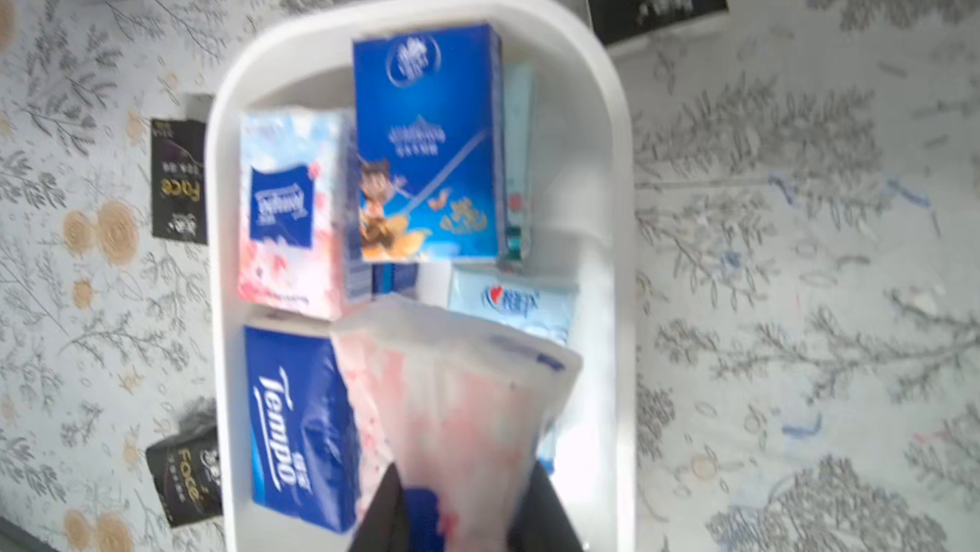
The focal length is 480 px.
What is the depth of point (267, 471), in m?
0.197
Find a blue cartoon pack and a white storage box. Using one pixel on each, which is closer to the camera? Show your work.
Blue cartoon pack: at (429, 78), depth: about 16.1 cm
White storage box: at (291, 69), depth: about 18.3 cm
Compare the depths: 16.1 < 18.3
Closer to the camera: blue cartoon pack
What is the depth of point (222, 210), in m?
0.196
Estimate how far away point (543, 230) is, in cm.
21.4
